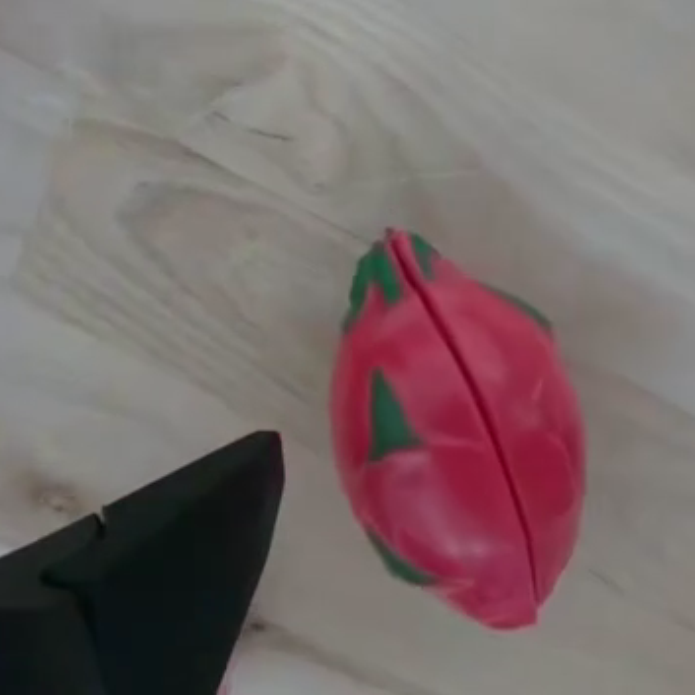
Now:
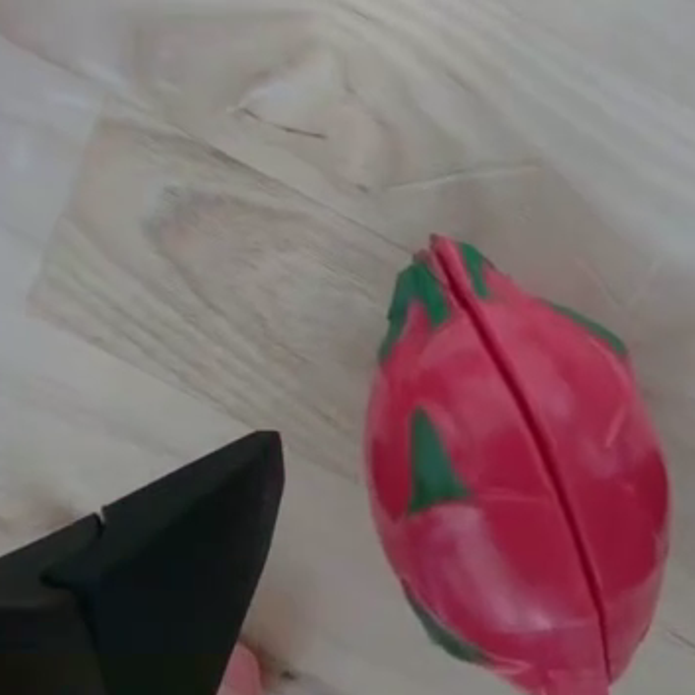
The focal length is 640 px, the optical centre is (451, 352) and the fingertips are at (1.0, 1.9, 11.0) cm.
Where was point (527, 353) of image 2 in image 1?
[467, 327]
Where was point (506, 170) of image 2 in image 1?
[452, 172]
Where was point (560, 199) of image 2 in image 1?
[496, 198]
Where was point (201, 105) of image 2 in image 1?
[175, 108]
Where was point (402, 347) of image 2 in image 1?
[362, 321]
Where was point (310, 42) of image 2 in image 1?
[278, 56]
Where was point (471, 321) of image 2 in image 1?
[421, 300]
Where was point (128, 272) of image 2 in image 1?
[104, 259]
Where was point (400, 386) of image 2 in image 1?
[361, 353]
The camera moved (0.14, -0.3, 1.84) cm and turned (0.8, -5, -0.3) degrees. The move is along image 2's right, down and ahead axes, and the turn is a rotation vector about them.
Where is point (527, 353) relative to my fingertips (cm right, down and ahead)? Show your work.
Same point in image 1: (467, 327)
Lens distortion: small
With the camera's turn undone = (467, 327) rotated by (-0.8, 5, 0.3) degrees = (523, 336)
Disparity in y = 336 - 353 = -17 px
Pixels from centre = 336 - 352 = -16 px
Depth = (focal length · move down - pixels from centre · move ahead) / disparity = (640 · (-0.3) - (-16) · 1.84) / (-17) = (-192 - (-29.44)) / (-17) = -162.56 / (-17) = 9.6 cm
Right of the camera = (x - centre x) · depth / focal length = (527 - 451) · 9.6 / 640 = 1.1 cm
Down from the camera = (y - centre y) · depth / focal length = (353 - 352) · 9.6 / 640 = 0.0 cm
Offset = (right, down, depth) - fingertips = (1.1, 0.0, 9.6) - (1.0, 1.9, 11.0) = (0.1, -1.9, -1.4) cm
Would closing now pinch that exact spot? no
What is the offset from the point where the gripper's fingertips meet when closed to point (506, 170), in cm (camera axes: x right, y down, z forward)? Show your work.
Same point in image 1: (452, 172)
Lens distortion: small
With the camera's turn undone = (452, 172) rotated by (-0.8, 5, 0.3) degrees = (509, 181)
Disparity in y = 181 - 170 = 11 px
Pixels from centre = 181 - 352 = -171 px
Depth = (focal length · move down - pixels from centre · move ahead) / disparity = (640 · (-0.3) - (-171) · 1.84) / 11 = (-192 - (-314.64)) / 11 = 122.64 / 11 = 11.1 cm
Right of the camera = (x - centre x) · depth / focal length = (506 - 451) · 11.1 / 640 = 1.0 cm
Down from the camera = (y - centre y) · depth / focal length = (170 - 352) · 11.1 / 640 = -3.2 cm
Offset = (right, down, depth) - fingertips = (1.0, -3.2, 11.1) - (1.0, 1.9, 11.0) = (0.0, -5.1, 0.1) cm
Would closing now pinch that exact spot? no
